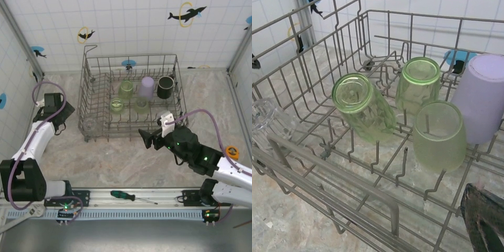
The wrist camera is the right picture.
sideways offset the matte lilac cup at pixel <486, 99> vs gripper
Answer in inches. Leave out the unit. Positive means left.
-7.6

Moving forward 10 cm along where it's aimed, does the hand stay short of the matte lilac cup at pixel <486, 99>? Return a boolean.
true

